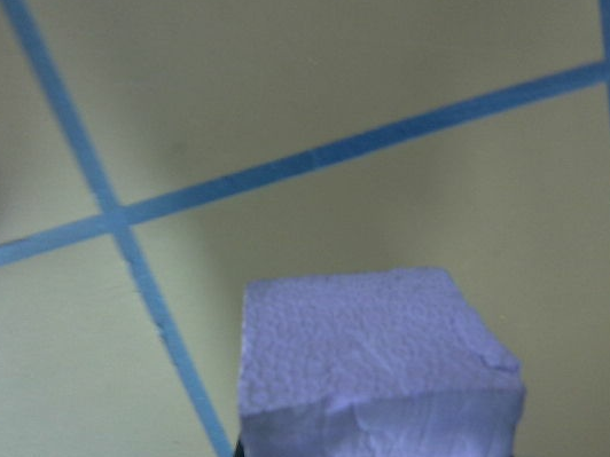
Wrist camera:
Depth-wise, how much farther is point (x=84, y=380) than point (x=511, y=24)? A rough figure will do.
~5 cm
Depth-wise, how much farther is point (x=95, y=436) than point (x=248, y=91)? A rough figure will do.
~6 cm
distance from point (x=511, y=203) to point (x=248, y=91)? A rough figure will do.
~14 cm
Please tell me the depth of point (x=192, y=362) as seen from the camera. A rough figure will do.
~28 cm
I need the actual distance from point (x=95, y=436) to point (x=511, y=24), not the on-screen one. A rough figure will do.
~29 cm
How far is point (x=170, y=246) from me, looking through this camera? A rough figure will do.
~26 cm
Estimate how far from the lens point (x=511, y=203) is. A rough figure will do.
~25 cm
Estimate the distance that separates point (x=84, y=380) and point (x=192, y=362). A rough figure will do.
~6 cm
